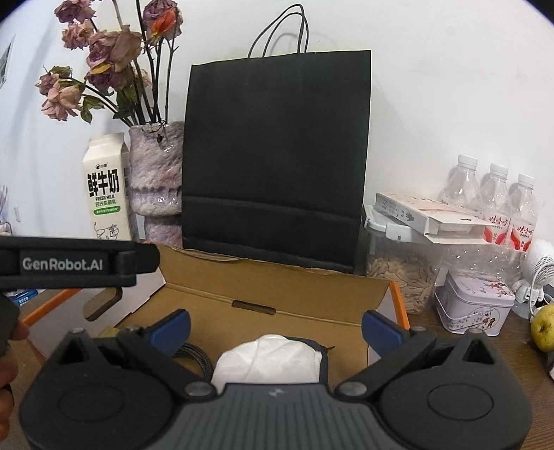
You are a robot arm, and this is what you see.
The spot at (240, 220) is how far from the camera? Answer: 348 mm.
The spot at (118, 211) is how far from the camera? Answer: 378 mm.
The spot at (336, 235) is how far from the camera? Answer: 308 mm.
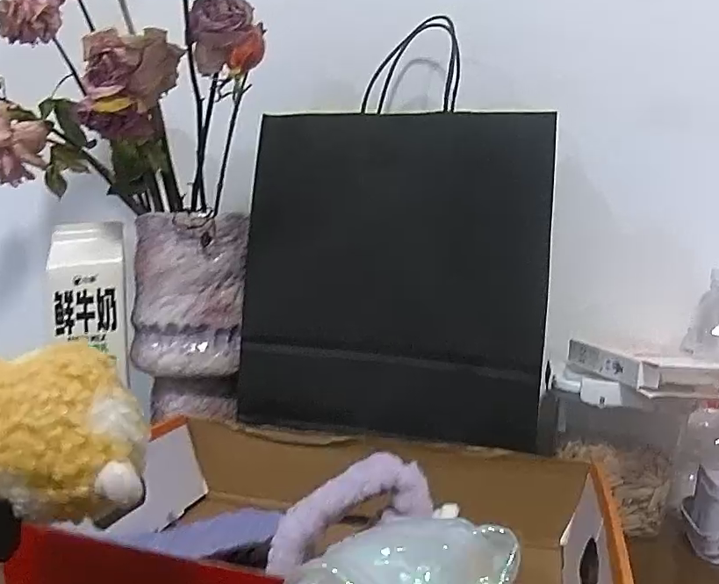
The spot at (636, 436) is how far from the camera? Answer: 461 mm.
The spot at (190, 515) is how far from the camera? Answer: 472 mm.
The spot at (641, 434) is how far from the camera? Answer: 460 mm.
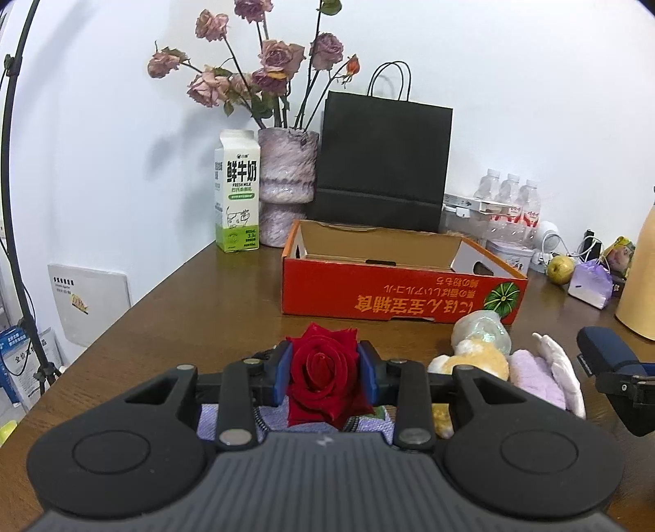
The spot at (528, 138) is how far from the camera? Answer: 607 mm.
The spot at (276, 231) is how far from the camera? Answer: 603 mm.
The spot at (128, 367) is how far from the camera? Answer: 233 mm.
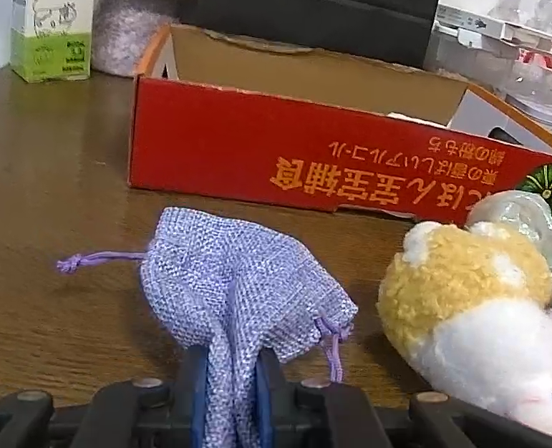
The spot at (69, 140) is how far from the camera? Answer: 373 mm.
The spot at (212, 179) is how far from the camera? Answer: 320 mm.
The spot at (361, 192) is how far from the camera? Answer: 335 mm.
